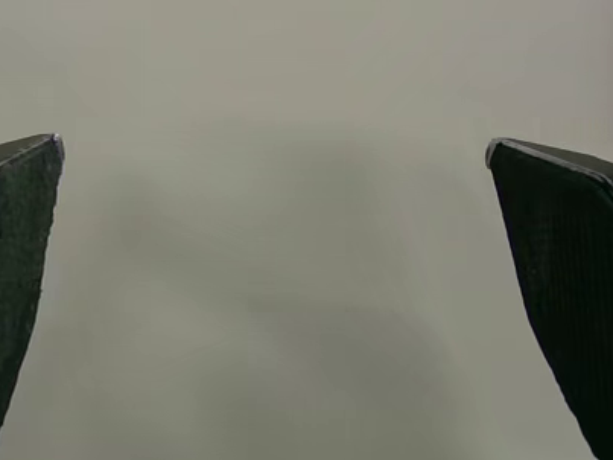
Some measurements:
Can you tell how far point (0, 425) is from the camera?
7.0 cm.
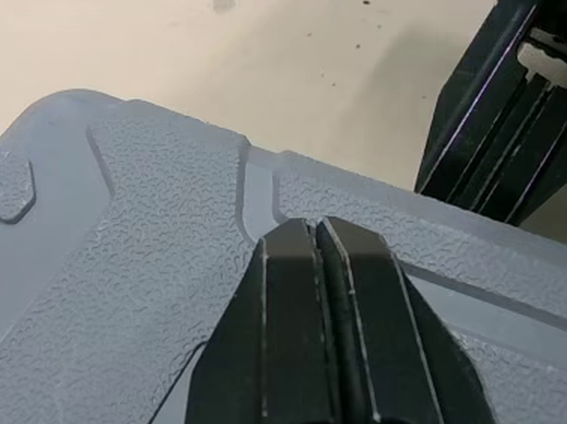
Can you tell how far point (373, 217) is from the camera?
10.8 cm.
